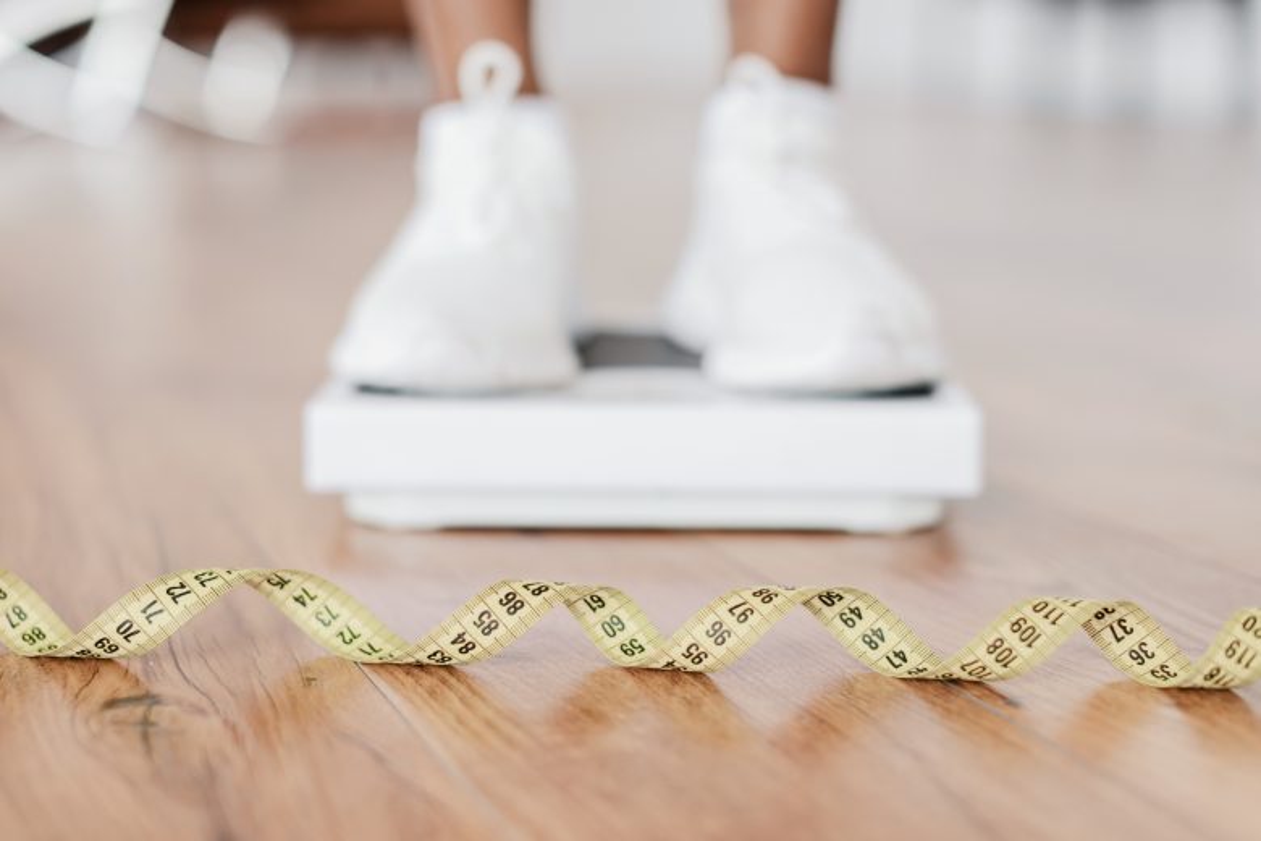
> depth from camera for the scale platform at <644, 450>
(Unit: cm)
about 111.5 cm
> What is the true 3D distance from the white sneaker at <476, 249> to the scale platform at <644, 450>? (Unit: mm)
about 140 mm
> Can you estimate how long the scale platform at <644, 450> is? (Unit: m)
about 0.283 m
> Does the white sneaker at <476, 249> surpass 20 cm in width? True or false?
false
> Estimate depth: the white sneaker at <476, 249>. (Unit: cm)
about 119.3 cm
